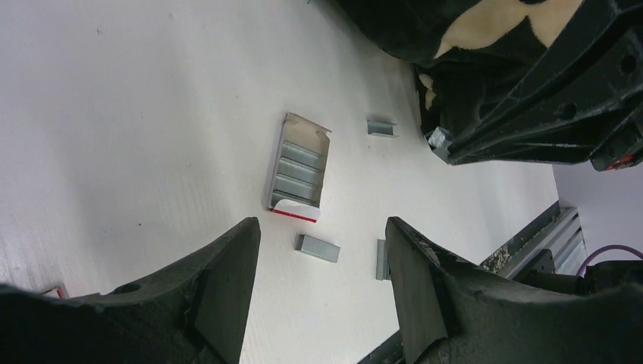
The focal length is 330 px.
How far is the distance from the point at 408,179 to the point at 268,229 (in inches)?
6.58

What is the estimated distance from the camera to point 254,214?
0.227 metres

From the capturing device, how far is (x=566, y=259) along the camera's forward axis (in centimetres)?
59.7

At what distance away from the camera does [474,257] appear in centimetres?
40.3

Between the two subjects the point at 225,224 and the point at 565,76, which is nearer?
the point at 565,76

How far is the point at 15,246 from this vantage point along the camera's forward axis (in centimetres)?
15.1

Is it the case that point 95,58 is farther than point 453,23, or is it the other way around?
point 453,23

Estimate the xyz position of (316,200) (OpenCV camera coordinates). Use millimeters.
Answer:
(-8, 14, 256)

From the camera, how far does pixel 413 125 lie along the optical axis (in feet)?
1.161

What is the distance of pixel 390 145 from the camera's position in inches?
12.84

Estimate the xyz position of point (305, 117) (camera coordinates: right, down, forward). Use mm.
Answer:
(-17, -52, 265)

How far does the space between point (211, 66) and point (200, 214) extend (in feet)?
0.326

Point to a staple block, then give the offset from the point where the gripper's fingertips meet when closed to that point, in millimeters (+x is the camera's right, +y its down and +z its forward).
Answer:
(318,247), offset (-4, 31, 102)

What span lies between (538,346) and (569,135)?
181mm

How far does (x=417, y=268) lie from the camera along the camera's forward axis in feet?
0.327

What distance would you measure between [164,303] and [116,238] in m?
0.142

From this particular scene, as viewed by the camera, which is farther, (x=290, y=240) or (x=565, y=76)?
(x=290, y=240)

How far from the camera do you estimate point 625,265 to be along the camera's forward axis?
1.257 ft
